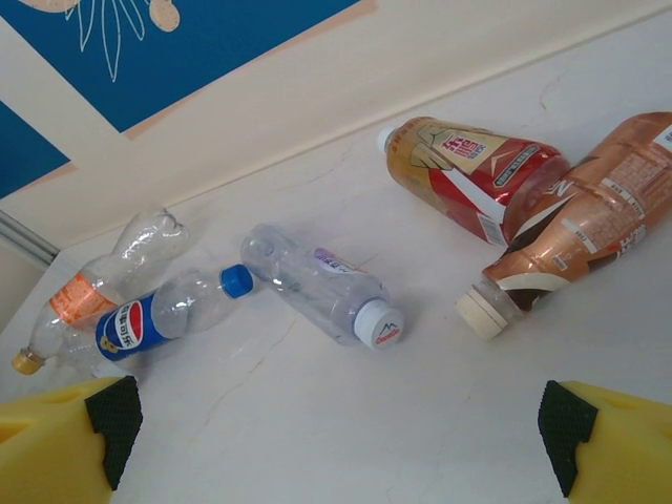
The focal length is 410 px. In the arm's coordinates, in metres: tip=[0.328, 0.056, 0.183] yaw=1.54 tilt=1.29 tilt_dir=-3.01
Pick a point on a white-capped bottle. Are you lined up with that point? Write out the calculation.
White-capped bottle: pixel (316, 281)
Spot straight below the gripper: below the image
Offset right in the image ≈ -0.084 m
Offset up in the image ≈ 0.159 m
Image right, in the arm's axes = (cos(yaw), sin(yaw)) = (cos(1.54), sin(1.54)) = (0.031, 1.000)
Image up, in the arm's axes = (-sin(yaw), cos(yaw)) = (-1.000, 0.031)
Move = offset right × image right + offset up × image up = -0.084 × (0.031, 1.000) + 0.159 × (-1.000, 0.031) = (-0.162, -0.079) m
Goal = tip + move = (0.328, 0.056) + (-0.162, -0.079) = (0.166, -0.023) m
Distance to move = √((-0.162)² + (-0.079)²) = 0.180 m
Lined up (within 0.02 m)? 0.180 ≥ 0.02, so no
